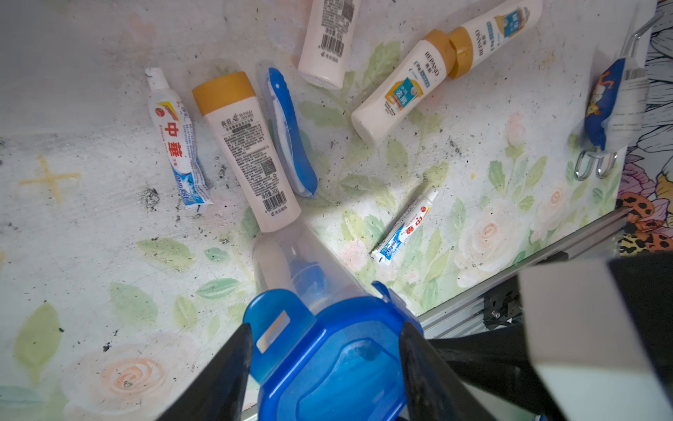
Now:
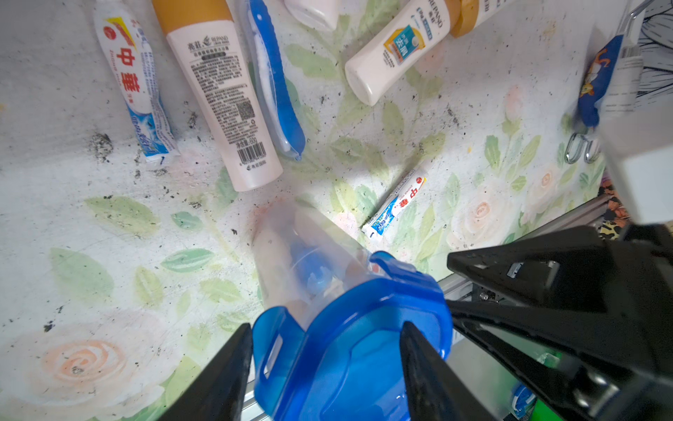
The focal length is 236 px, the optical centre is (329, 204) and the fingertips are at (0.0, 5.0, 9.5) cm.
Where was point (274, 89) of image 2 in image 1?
[290, 142]
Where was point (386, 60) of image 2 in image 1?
[387, 110]
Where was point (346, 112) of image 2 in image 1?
[354, 152]
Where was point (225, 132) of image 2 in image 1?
[253, 187]
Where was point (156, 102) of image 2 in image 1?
[194, 162]
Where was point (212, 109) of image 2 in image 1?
[241, 169]
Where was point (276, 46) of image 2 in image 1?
[291, 105]
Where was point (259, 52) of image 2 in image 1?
[277, 113]
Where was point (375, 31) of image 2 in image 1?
[378, 82]
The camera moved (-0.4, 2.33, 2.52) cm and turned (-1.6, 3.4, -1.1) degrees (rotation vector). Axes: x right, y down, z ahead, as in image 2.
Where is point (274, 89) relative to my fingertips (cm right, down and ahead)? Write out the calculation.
Same point in image 1: (290, 142)
Lens distortion: small
Without the rotation = (290, 142) rotated by (1.6, -3.4, 1.1) degrees = (276, 133)
Disparity in y = 133 - 89 = 44 px
Pixels from centre = 133 - 204 = -71 px
Depth = (focal length * move down - pixels from centre * move ahead) / disparity = (236 * 2.33 - (-71) * 2.52) / 44 = (549.88 - (-178.92)) / 44 = 728.8 / 44 = 16.6 cm
Right of the camera ~ -3.8 cm
Down from the camera ~ -7.5 cm
From the fingertips = (right, down, depth) - fingertips = (-3.8, -7.5, 16.6) - (0.0, 5.0, 9.5) = (-3.8, -12.5, 7.1) cm
If I closed now, would that point be between the fingertips? no
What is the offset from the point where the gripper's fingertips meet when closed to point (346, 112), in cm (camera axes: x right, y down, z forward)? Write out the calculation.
Same point in image 1: (354, 152)
Lens distortion: small, but non-square pixels can throw off triangulation
Depth ~ 21.7 cm
Right of the camera ~ 1.6 cm
Down from the camera ~ -7.9 cm
From the fingertips = (right, down, depth) - fingertips = (1.6, -7.9, 21.7) - (0.0, 5.0, 9.5) = (1.6, -12.9, 12.2) cm
If I closed now, would that point be between the fingertips? no
